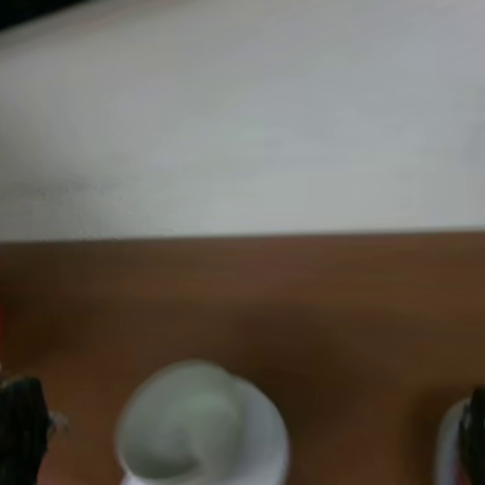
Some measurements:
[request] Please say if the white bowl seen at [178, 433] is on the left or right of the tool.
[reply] left
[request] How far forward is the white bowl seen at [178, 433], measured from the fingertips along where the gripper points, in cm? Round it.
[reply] 24
